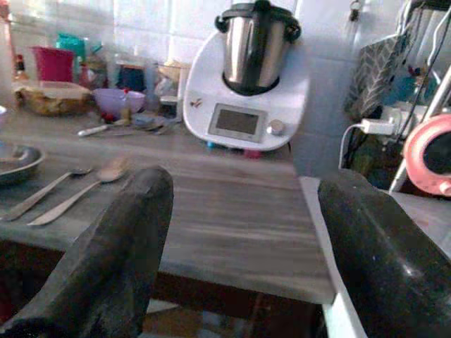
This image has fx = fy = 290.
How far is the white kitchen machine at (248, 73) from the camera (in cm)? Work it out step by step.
Actual span ≈ 28.8 cm
Edges: (194, 61), (308, 87)
Span in the image = √((308 − 194)² + (87 − 61)²) = 117 px
Depth = focal length × actual span / span in the image = 290 × 28.8 / 117 = 71.4 cm
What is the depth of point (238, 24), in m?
0.639
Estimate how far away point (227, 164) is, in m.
0.559
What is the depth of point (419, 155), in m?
0.511
